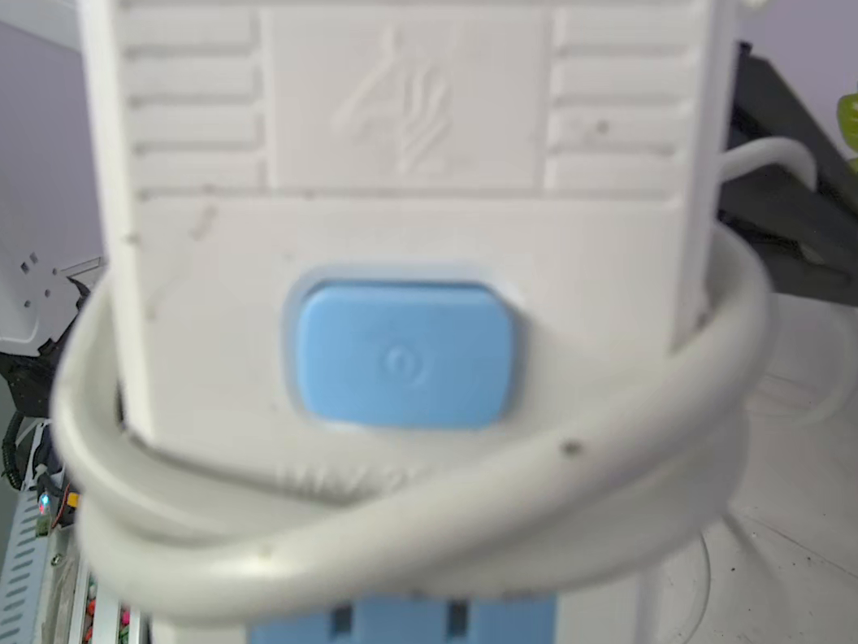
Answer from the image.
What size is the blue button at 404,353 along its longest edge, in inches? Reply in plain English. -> Judging from the image, the blue button at 404,353 is about 0.8 inches long.
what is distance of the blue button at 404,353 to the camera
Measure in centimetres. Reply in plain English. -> From the lens, the blue button at 404,353 is about 5.3 centimetres away.
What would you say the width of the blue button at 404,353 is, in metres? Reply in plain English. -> Edge to edge, the blue button at 404,353 spans 0.013 metres.
